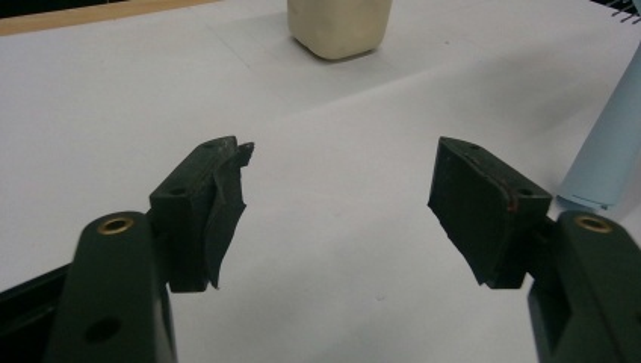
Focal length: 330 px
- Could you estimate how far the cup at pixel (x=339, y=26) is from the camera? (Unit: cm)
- From the viewpoint of this photo, the cup at pixel (x=339, y=26) is 28.6 cm away.
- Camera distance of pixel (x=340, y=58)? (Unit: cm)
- From where the picture was taken, pixel (x=340, y=58) is about 31.8 cm away.
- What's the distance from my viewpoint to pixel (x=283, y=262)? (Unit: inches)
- Looking through the camera, pixel (x=283, y=262) is about 7.0 in away.
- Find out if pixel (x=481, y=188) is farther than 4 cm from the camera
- Yes
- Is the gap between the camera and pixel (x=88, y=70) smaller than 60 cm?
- Yes
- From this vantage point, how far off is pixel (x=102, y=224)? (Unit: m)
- The range from the camera to pixel (x=102, y=224) is 0.072 m.
